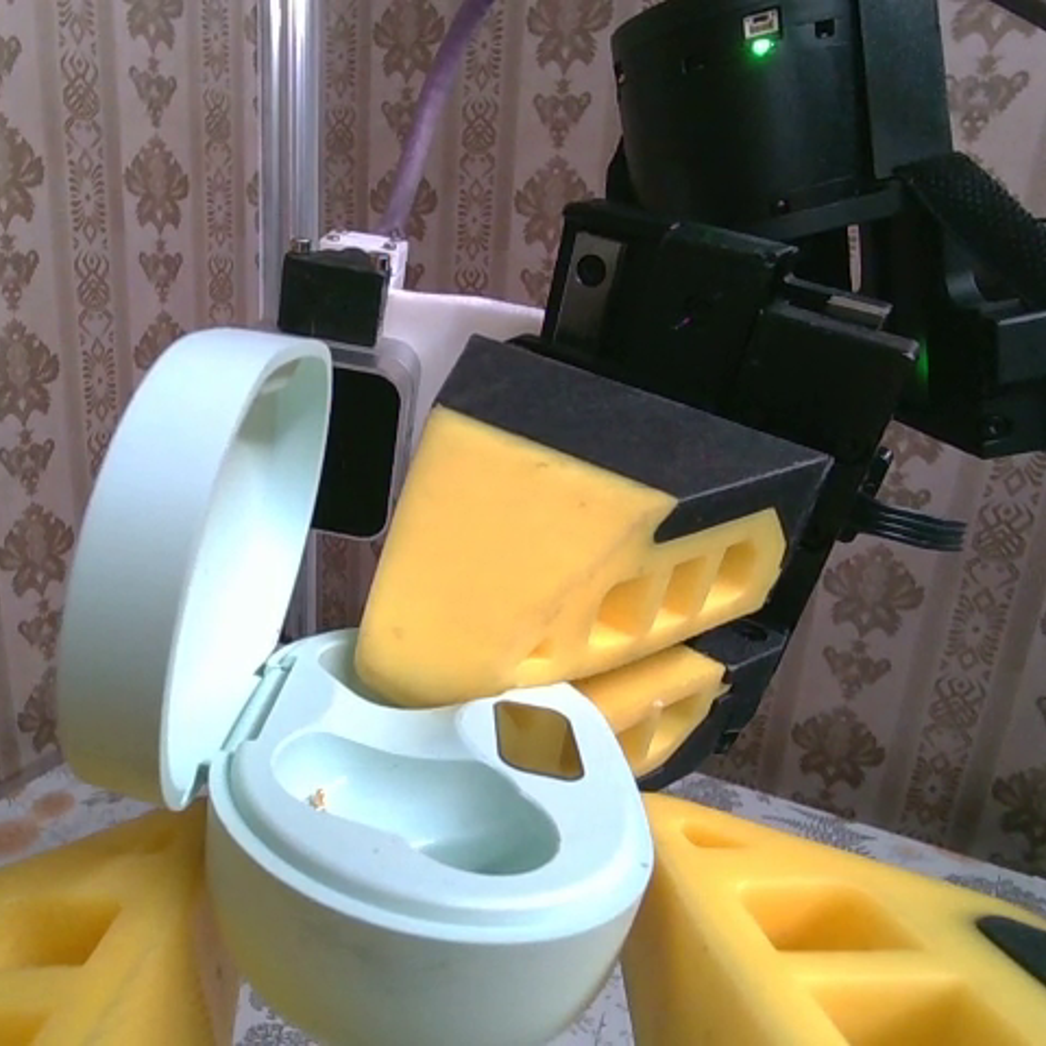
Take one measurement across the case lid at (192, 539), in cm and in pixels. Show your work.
Real span ≈ 3.9 cm
Opposite edges: (124, 792), (249, 331)
Span in the image = √((249 − 124)² + (792 − 331)²) = 478 px
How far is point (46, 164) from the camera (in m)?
0.59
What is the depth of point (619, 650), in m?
0.11
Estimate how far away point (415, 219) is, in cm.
75.1
